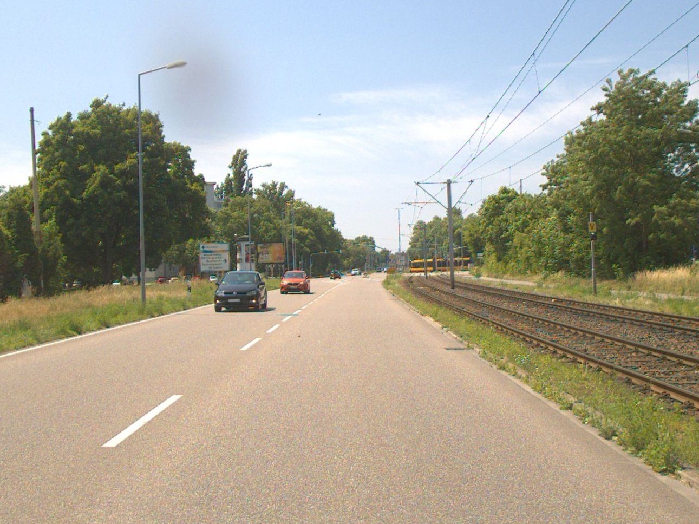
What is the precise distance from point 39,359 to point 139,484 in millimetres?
10350

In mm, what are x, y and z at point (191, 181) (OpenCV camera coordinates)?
(-14314, -6929, 79326)

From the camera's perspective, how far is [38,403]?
10.3 metres

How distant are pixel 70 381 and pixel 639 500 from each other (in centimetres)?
871

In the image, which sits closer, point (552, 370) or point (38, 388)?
point (38, 388)

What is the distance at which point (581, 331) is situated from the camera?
20405mm

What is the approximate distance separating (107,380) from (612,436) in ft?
24.0

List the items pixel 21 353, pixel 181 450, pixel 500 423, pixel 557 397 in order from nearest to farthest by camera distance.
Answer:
pixel 181 450 < pixel 500 423 < pixel 557 397 < pixel 21 353

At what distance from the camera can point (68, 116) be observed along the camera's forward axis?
70320mm

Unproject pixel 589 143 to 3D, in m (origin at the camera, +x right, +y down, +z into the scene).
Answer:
(14.72, -6.91, 53.46)

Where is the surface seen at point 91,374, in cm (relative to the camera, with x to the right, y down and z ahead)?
(-390, 162, 1323)

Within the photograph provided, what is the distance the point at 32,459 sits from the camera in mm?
7167

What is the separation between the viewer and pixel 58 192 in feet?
251

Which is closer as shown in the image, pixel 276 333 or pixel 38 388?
pixel 38 388

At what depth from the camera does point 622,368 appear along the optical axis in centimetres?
1360

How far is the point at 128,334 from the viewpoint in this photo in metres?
21.6

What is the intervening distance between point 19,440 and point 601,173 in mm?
49789

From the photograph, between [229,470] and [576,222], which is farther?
[576,222]

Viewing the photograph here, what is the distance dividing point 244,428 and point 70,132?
67.5 m

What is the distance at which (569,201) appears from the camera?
61.8 meters

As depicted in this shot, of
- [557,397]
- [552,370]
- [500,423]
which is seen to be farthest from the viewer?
[552,370]

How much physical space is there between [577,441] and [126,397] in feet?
18.2

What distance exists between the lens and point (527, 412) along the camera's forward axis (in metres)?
9.48
